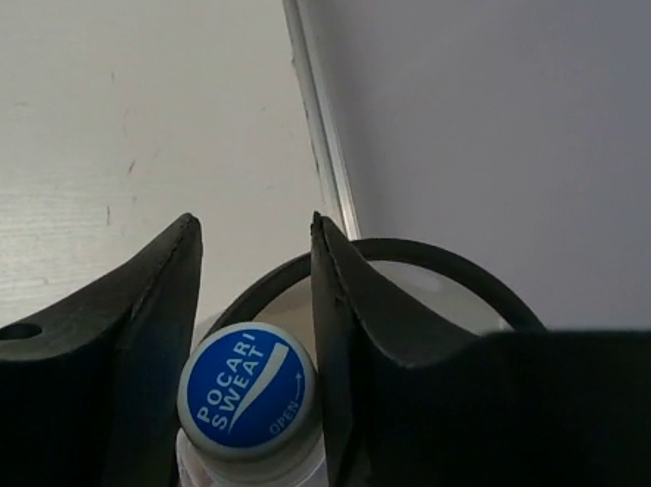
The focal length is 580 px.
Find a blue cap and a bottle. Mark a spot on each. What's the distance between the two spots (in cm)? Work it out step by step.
Blue cap: at (248, 378), depth ≈ 10.5 cm
Bottle: at (248, 448), depth ≈ 9.9 cm
Gap across the image ≈ 1.0 cm
Depth gap = 10.5 - 9.9 = 0.6 cm
Straight-line distance = sqrt(gap across the image^2 + depth gap^2) = sqrt(1.0^2 + 0.6^2) = 1.2 cm
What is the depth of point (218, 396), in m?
0.104
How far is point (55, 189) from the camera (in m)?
0.439
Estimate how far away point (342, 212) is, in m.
0.540
